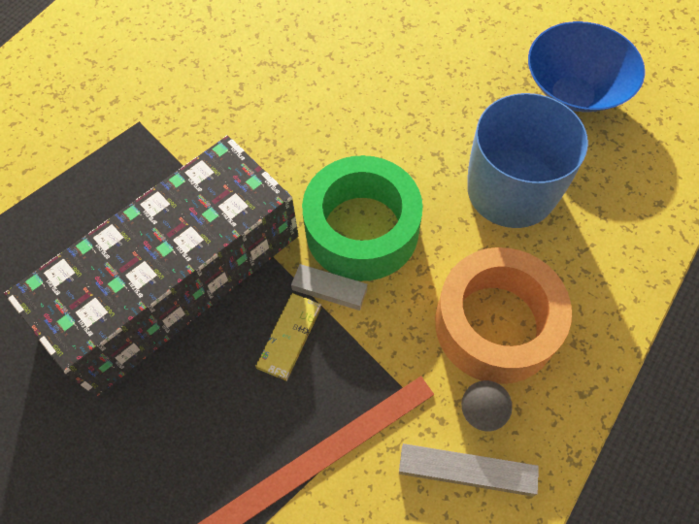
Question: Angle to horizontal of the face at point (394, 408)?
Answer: 0 deg.

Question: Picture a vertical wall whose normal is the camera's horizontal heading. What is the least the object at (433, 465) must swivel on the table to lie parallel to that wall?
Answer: 9 deg.

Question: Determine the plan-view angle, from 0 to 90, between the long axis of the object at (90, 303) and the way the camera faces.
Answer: 49 deg.

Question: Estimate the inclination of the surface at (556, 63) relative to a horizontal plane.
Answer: 48 deg.

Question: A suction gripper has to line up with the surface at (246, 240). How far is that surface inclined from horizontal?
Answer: 90 deg.

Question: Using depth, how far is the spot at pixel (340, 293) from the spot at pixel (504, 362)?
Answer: 16.5 centimetres.

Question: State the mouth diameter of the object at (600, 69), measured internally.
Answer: 11.7 centimetres.

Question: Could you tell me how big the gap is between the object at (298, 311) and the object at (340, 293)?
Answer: 0.6 centimetres.

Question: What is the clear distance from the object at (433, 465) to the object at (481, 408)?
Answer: 2.1 centimetres.

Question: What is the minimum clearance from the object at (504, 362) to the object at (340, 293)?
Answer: 6.9 centimetres.

